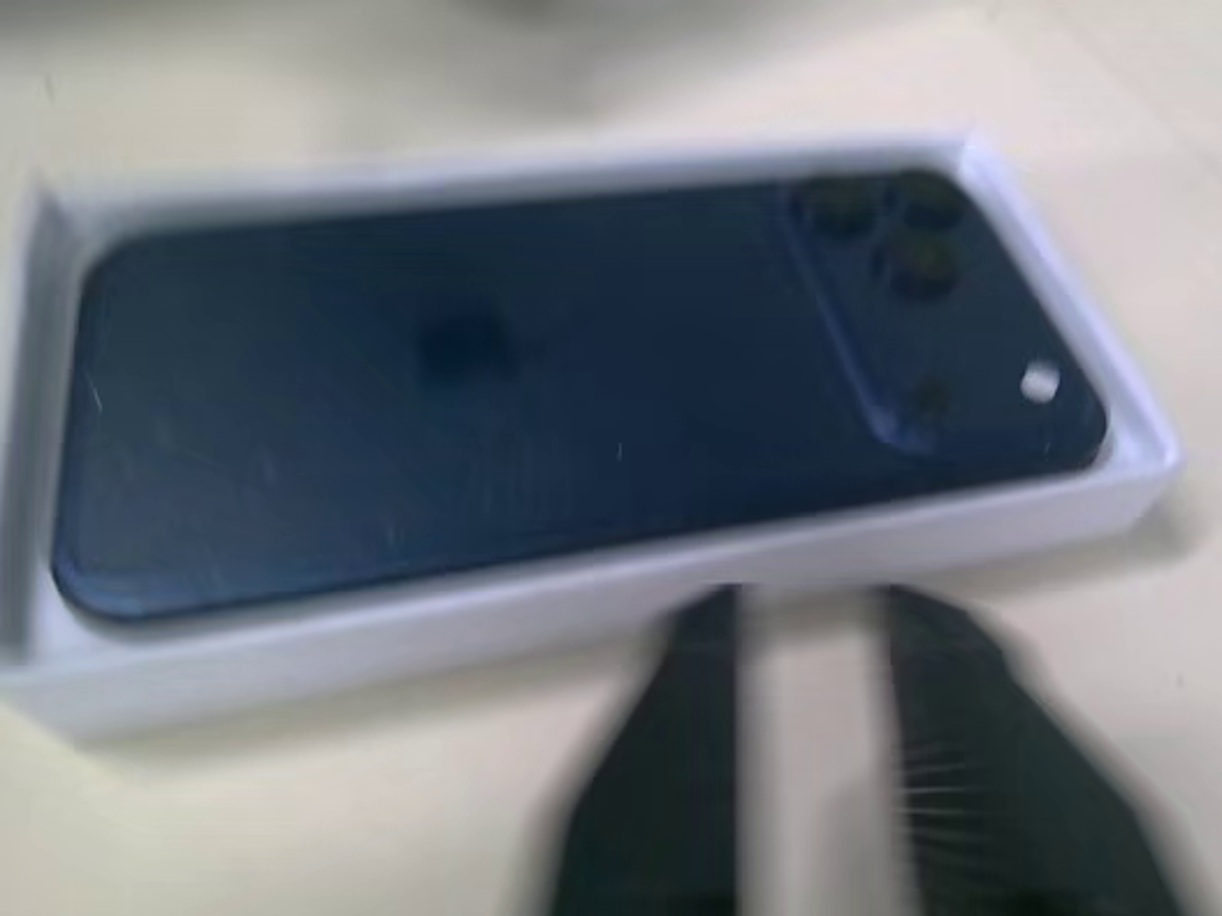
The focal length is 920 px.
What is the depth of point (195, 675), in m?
0.109
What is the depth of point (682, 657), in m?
0.081
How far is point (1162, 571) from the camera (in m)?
0.160
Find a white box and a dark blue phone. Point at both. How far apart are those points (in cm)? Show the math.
White box: pixel (96, 680), depth ~ 10.7 cm
Dark blue phone: pixel (281, 402), depth ~ 12.2 cm
Offset in the image plane ~ 3.8 cm
Depth offset = 12.2 - 10.7 = 1.5 cm
Total distance = sqrt(offset in the image plane**2 + depth offset**2) = sqrt(3.8**2 + 1.5**2) = 4.1 cm
